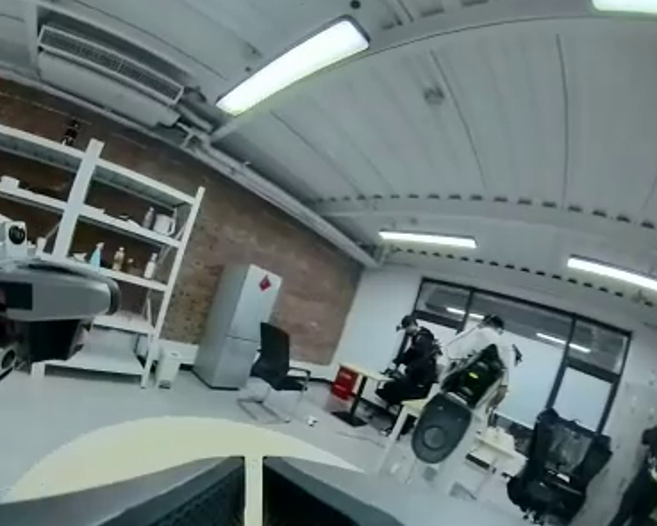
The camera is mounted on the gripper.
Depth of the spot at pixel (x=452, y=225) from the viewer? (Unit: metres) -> roughly 3.84 metres
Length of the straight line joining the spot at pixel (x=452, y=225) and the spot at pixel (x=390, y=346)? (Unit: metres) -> roughly 2.48 metres
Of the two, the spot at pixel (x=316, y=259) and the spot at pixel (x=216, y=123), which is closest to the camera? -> the spot at pixel (x=216, y=123)
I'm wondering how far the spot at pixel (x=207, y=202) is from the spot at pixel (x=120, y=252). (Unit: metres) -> roughly 1.42 metres
